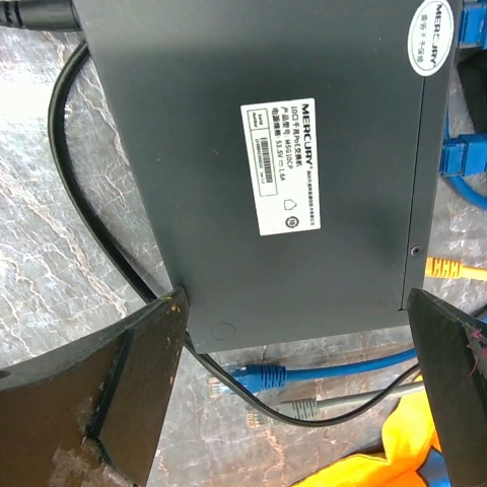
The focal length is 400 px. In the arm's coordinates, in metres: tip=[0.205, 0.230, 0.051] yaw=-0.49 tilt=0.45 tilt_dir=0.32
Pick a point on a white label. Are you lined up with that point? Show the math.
White label: at (279, 127)
Going straight down, the gripper lands at: (290, 288)
Offset right in the image ≈ -0.003 m
Offset up in the image ≈ 0.064 m
Image right, in the arm's axes = (cos(yaw), sin(yaw)) = (cos(-0.49), sin(-0.49)) = (0.882, -0.471)
Image up, in the arm's axes = (-sin(yaw), cos(yaw)) = (0.471, 0.882)
Move = offset right * image right + offset up * image up = -0.003 * (0.882, -0.471) + 0.064 * (0.471, 0.882) = (0.027, 0.058) m
New position = tip + move = (0.205, 0.230) + (0.027, 0.058) = (0.232, 0.288) m
Distance to move = sqrt(0.027^2 + 0.058^2) = 0.064 m
Lined up (within 0.02 m)? 0.064 >= 0.02, so no
